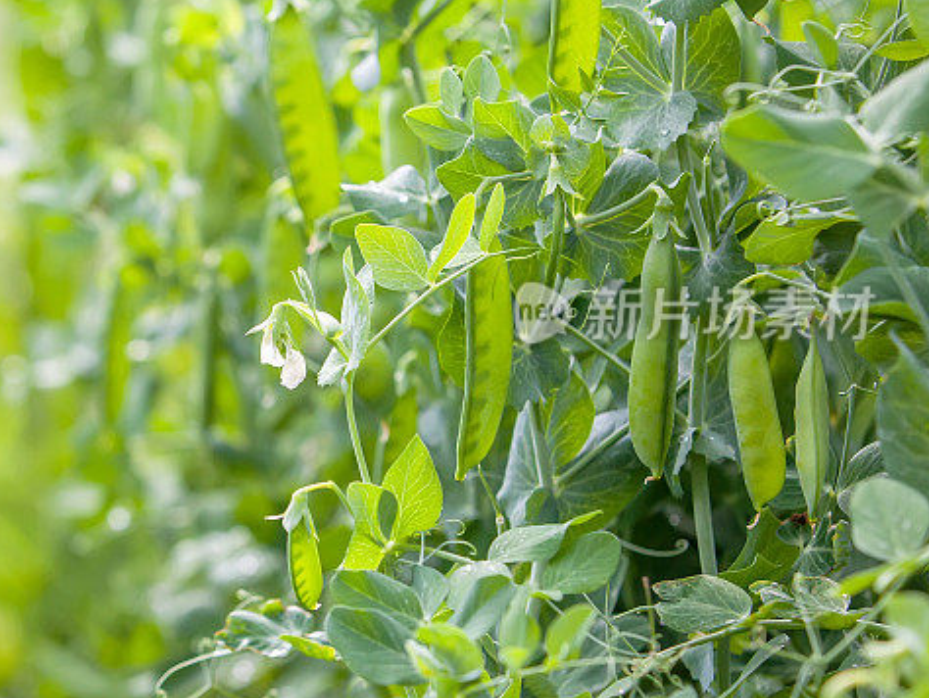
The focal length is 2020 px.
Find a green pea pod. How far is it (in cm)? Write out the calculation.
Position in the image: (485, 340)
Edges: (461, 477), (500, 183)
Apparent size = √((500 - 461)² + (477 - 183)²) = 297 px
Actual size ≈ 8.3 cm
Depth = focal length × actual size / apparent size = 2020 × 8.3 / 297 = 56.5 cm
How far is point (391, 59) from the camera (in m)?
0.654
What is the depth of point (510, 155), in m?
0.572
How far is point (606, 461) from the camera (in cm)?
59.9
